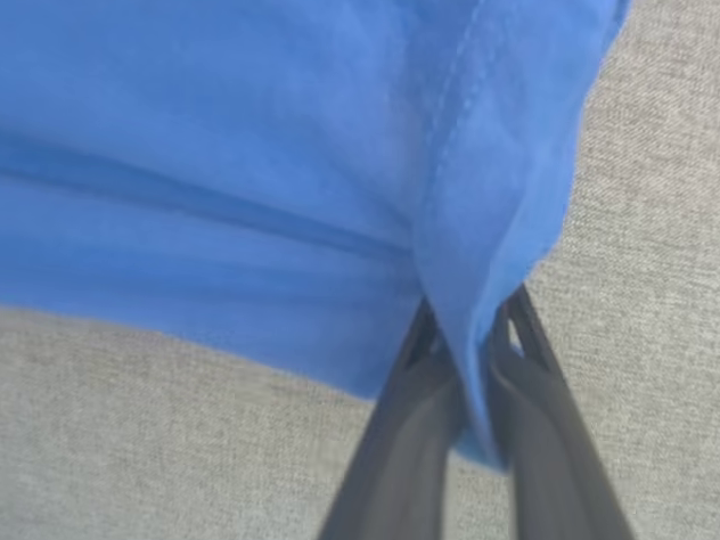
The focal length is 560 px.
- Pixel (259, 87) — depth? (Unit: cm)
- 13.7 cm.
- What is the distance between the camera and pixel (653, 212)? (Unit: cm)
- 13.3 cm.
- i need the depth for pixel (79, 317)
(Unit: cm)
- 16.4 cm.
- Quick one: pixel (43, 391) or pixel (116, 100), which is farther out from the camera?
- Pixel (43, 391).
- Checking: how far is pixel (305, 40) from my camera right now? (Unit: cm)
- 13.4 cm.
- What's the depth to pixel (689, 538)? (Unit: cm)
- 14.7 cm.
